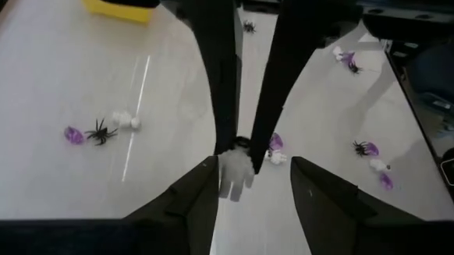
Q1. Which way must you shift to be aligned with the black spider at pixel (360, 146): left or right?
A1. right

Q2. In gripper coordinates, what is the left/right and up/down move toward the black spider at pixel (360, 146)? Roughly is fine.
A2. right: 202 mm; down: 126 mm

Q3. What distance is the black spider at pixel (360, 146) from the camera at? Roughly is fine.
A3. 423 mm

